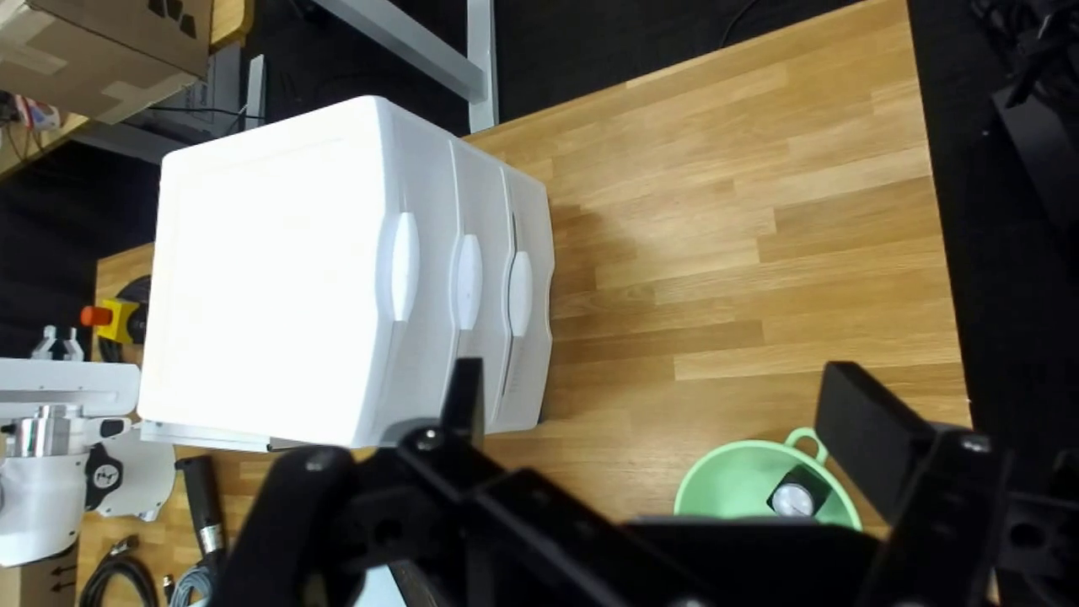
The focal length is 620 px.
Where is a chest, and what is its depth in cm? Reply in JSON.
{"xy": [270, 269], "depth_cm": 54.7}
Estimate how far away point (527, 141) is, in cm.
76.0
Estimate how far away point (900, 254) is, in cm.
53.1
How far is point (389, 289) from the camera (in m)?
0.47
